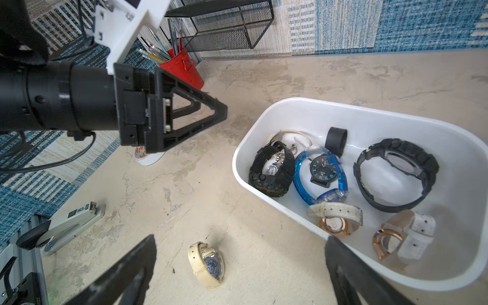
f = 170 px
- Sweeping the chunky black watch at x=417, y=164 away from the cream watch at x=212, y=276 means moving it which way in the image, left or right?
- right
- So that the arms' paths don't cross, which object should the left-hand arm in the image handle, the cream watch at x=212, y=276 or the chunky black watch at x=417, y=164?
- the cream watch
